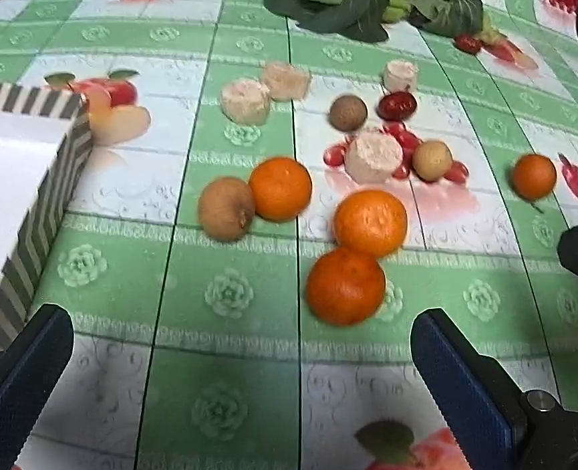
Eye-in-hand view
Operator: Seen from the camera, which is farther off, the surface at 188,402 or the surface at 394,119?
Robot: surface at 394,119
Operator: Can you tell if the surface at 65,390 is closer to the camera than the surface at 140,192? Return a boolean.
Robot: True
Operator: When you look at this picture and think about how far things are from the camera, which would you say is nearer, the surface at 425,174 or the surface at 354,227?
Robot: surface at 354,227
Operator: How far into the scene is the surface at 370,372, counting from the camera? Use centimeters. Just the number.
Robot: 16.2
